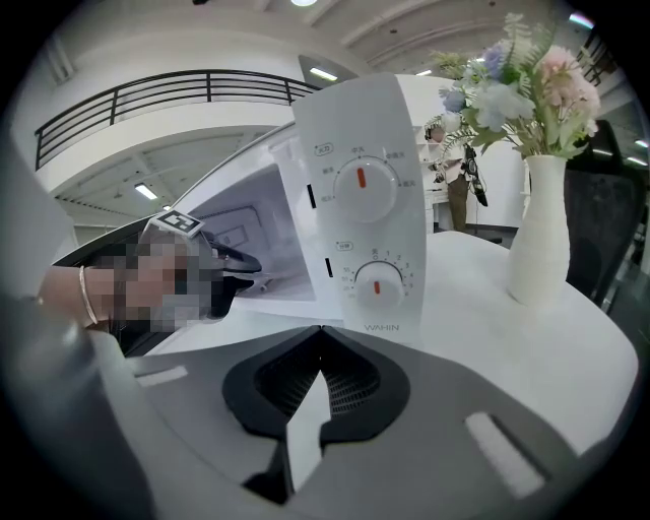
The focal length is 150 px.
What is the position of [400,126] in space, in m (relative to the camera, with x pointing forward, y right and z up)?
(0.069, 0.043, 0.077)

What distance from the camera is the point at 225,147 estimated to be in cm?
200.0

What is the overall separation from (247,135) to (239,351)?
299.8cm

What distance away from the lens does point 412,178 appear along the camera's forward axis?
0.261 feet

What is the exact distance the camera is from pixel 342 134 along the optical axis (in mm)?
79

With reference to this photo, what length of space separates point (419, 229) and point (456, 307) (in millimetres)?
202

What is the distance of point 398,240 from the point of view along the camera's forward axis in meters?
0.098

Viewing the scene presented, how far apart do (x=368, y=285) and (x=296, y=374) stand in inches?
2.87

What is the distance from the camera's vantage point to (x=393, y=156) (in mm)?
78

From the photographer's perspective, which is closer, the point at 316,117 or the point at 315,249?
the point at 316,117

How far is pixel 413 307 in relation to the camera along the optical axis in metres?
0.116

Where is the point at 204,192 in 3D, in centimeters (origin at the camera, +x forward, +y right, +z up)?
(16.5, -16.4, 8.8)

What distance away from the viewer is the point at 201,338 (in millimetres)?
256

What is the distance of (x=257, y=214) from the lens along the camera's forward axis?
1.417 feet

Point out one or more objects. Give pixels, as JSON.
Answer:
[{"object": "control panel", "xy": [366, 224]}]

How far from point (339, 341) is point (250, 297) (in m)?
0.225

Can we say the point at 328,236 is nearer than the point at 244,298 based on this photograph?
Yes

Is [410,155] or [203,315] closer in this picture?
[410,155]
